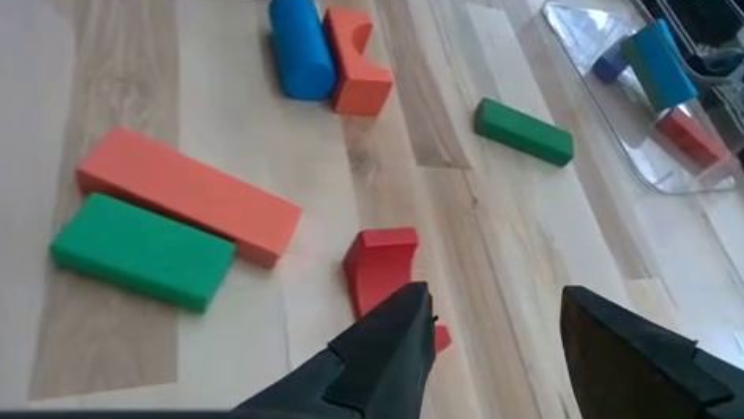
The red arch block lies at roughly 246 mm from the camera.
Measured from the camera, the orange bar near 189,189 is 227 mm away.
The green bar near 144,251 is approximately 32 mm in width.
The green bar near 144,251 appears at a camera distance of 205 mm.
